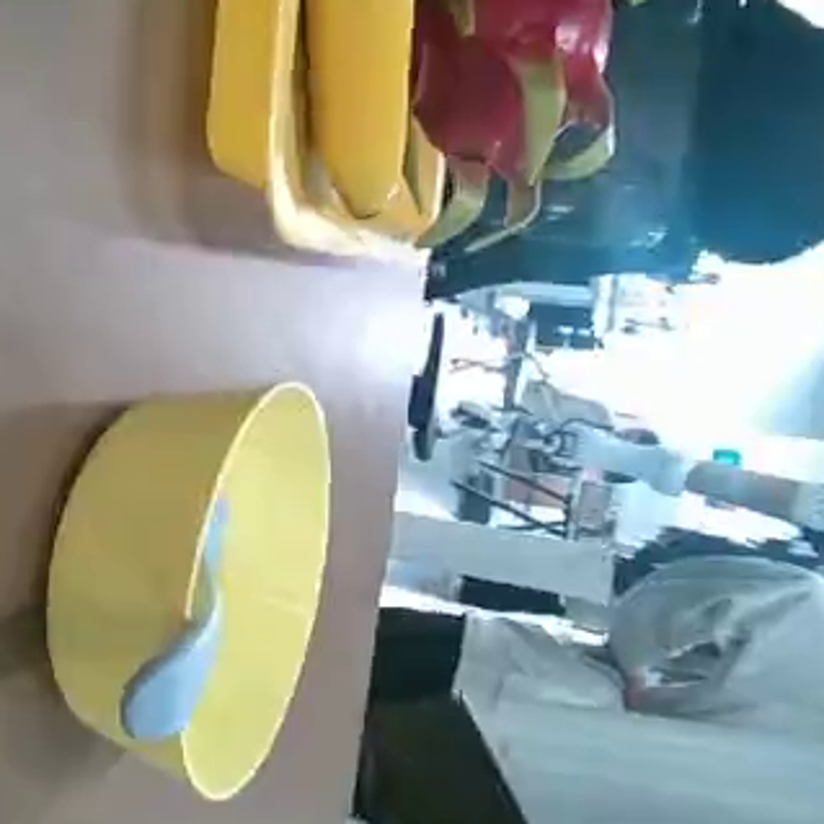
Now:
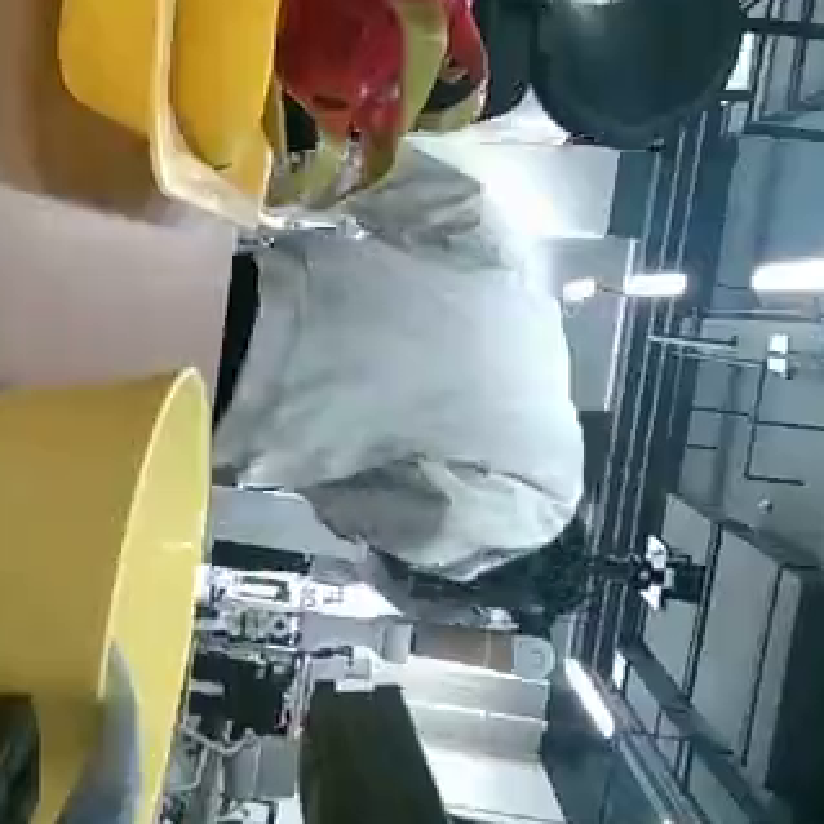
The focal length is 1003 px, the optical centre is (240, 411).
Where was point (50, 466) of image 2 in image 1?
[166, 454]
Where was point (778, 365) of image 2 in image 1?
out of view
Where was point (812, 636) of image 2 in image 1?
out of view
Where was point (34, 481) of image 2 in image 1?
[154, 465]
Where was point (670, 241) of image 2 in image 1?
out of view
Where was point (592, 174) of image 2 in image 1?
out of view
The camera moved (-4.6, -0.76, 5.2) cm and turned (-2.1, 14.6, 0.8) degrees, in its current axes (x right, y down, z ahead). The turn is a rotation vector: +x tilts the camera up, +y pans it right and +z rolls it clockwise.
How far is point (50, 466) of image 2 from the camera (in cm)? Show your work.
Same point in image 1: (166, 454)
Lens distortion: small
With the camera's turn undone = (166, 454) rotated by (2.1, -14.6, -0.8) degrees = (-101, 421)
Shift in x = -101 − 50 = -151 px
Pixels from centre = -101 − 240 = -341 px
Depth = (focal length × move right − pixels from centre × move ahead) ÷ shift = (1003 × (-4.6) − (-341) × 5.2) ÷ (-151) = (-4613.8 − (-1773.2)) ÷ (-151) = -2840.6 ÷ (-151) = 18.8 cm
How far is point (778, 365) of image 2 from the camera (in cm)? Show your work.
Same point in image 1: out of view, so can't triangulate
Depth ≈ 576.7 cm
